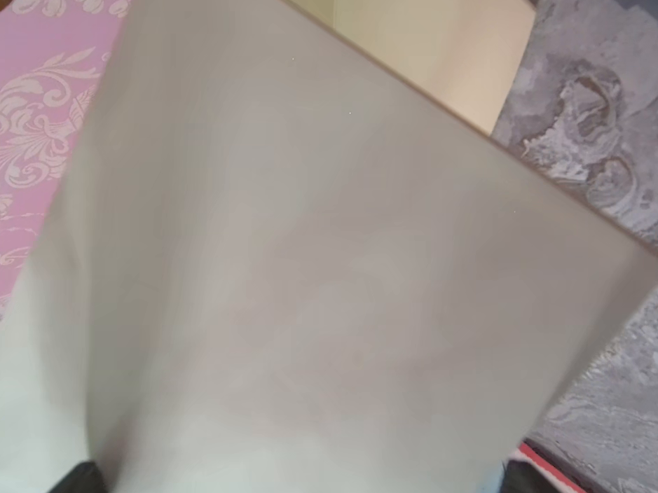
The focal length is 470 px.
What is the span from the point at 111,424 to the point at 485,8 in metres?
0.17

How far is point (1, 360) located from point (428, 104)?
8.9cm

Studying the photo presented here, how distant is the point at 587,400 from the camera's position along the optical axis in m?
0.24

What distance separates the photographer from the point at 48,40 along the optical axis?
39.4 cm

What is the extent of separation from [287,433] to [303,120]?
0.06 meters

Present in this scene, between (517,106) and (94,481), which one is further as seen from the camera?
(517,106)

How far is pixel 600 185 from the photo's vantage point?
175 millimetres

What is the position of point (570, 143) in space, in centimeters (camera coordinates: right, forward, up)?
(8.7, 17.6, 3.5)

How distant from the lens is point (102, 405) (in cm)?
9.1

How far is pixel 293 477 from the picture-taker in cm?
9.8

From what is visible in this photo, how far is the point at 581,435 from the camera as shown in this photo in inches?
10.29

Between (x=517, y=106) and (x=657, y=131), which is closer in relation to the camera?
(x=657, y=131)

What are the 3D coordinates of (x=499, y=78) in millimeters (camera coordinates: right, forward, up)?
(66, 186, 61)

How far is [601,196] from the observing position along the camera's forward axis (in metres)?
0.18

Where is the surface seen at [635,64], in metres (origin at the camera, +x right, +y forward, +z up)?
(0.090, 0.143, 0.050)

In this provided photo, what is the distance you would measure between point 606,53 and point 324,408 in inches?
5.22

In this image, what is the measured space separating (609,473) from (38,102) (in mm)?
524

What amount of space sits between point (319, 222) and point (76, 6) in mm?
420

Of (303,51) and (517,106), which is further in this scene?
(517,106)

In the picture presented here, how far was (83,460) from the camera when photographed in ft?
0.30

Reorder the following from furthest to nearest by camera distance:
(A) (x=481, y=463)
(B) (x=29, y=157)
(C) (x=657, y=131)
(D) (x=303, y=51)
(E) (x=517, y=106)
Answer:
1. (B) (x=29, y=157)
2. (E) (x=517, y=106)
3. (C) (x=657, y=131)
4. (A) (x=481, y=463)
5. (D) (x=303, y=51)

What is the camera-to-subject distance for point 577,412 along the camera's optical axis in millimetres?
255

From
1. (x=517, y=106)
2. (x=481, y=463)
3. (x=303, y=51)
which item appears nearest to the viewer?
(x=303, y=51)
